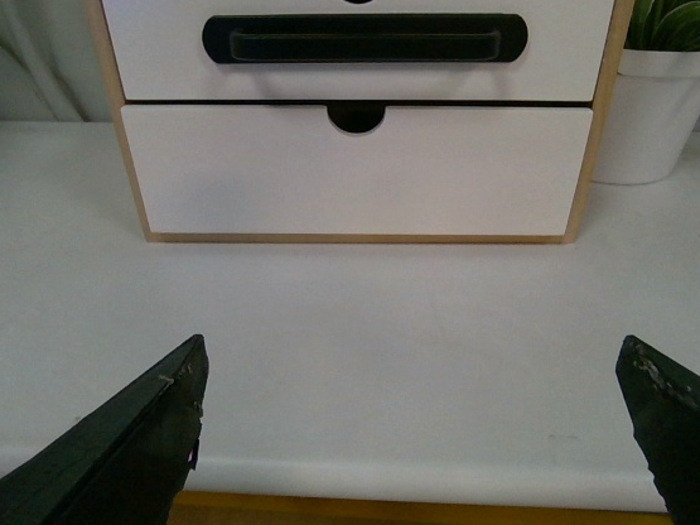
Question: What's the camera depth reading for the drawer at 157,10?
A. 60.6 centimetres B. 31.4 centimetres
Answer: B. 31.4 centimetres

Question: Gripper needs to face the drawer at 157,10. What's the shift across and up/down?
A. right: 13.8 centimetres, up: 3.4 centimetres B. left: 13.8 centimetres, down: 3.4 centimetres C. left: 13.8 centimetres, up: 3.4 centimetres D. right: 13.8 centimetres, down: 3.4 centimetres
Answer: C. left: 13.8 centimetres, up: 3.4 centimetres

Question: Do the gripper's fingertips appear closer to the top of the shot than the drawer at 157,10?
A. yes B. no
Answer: B. no

